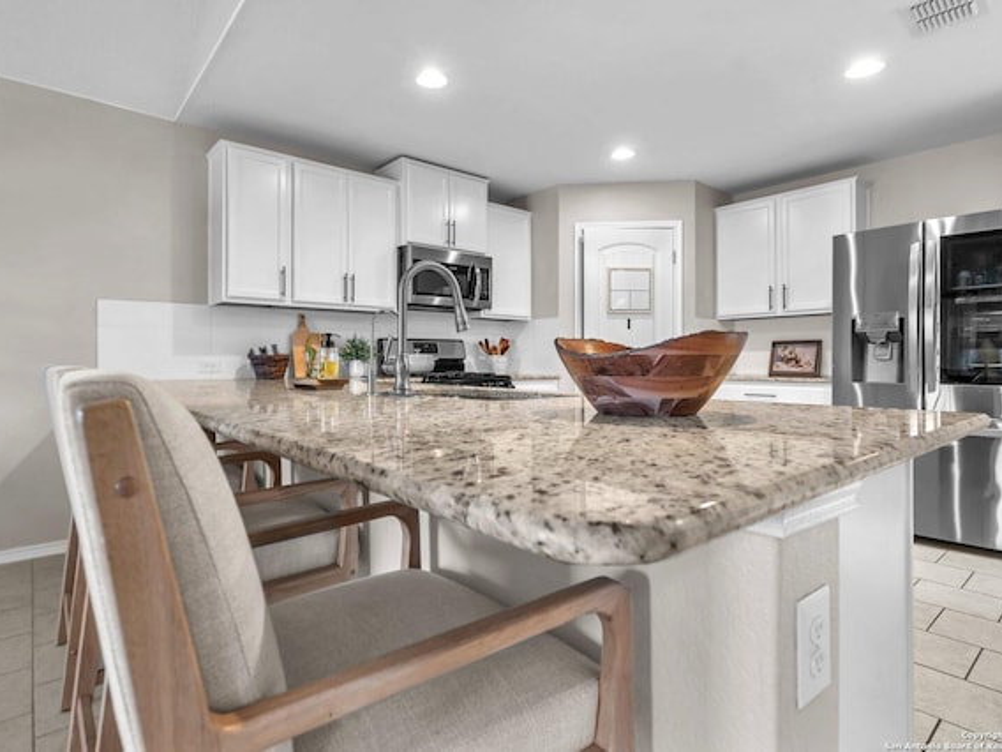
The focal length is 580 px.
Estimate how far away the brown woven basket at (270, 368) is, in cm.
342.8
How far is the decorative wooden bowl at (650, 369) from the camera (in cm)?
92.5
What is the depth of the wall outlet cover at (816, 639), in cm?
75.7
